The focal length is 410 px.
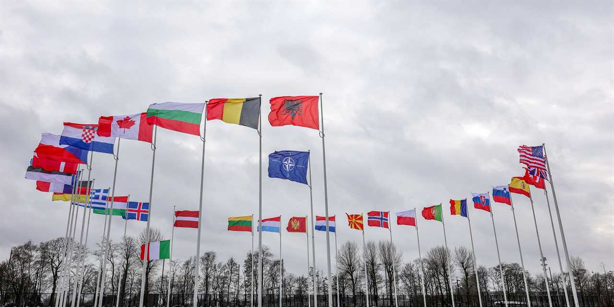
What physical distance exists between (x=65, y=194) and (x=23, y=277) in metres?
53.4

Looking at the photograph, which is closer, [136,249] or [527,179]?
[527,179]

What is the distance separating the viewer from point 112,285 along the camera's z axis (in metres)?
68.4

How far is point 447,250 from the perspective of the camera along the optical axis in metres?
45.8

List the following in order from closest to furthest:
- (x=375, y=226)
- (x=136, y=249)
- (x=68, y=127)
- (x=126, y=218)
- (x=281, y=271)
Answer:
(x=68, y=127) → (x=126, y=218) → (x=375, y=226) → (x=281, y=271) → (x=136, y=249)

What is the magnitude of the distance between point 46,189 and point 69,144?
10.1 m

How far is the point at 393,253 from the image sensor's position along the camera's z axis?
255 feet

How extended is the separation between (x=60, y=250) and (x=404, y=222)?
6602 cm

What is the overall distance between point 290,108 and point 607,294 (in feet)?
272

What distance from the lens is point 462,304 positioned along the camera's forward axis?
69938 mm

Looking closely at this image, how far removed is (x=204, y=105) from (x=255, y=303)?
62743 mm

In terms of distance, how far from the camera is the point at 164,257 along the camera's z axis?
27.7 meters

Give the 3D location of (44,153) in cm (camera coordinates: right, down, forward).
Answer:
(-1888, -2, 2938)

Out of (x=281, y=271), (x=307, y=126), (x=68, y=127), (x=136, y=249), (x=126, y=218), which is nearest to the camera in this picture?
(x=307, y=126)

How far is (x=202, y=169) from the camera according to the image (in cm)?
2409

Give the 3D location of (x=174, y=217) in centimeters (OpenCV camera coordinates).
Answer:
(-1150, 551, 3538)

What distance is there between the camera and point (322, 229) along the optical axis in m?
41.8

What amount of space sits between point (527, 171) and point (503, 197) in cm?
922

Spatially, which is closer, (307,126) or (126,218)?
(307,126)

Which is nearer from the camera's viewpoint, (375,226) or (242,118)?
(242,118)

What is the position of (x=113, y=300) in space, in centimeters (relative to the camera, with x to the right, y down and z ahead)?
(-3352, 2553, 7081)

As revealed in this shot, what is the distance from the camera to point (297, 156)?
2392 centimetres

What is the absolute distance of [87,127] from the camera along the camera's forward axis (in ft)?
91.1
